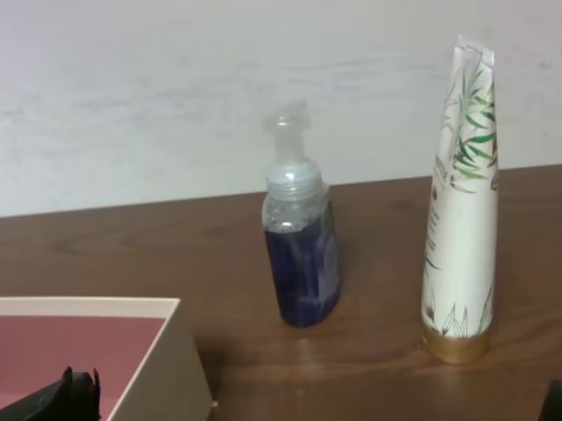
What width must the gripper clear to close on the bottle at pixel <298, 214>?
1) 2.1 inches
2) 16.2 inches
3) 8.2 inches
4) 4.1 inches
1
